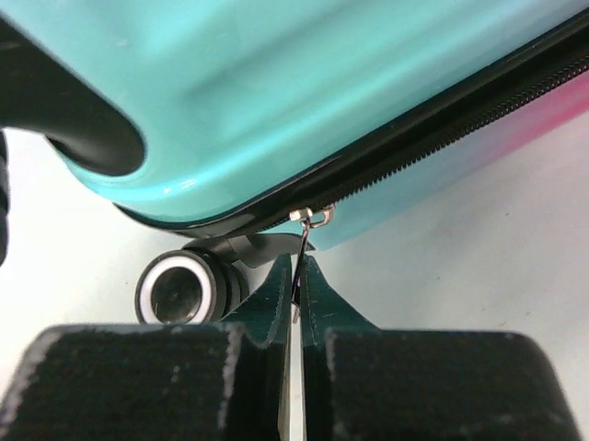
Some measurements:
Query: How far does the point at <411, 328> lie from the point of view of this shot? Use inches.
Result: 8.1 inches
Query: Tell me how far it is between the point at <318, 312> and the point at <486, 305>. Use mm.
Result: 151 millimeters
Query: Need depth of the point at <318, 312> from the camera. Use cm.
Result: 8.6 centimeters
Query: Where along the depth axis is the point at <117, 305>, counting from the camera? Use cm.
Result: 27.7 centimeters
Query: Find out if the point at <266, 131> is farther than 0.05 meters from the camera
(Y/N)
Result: Y
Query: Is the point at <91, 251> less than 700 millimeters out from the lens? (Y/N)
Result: Y
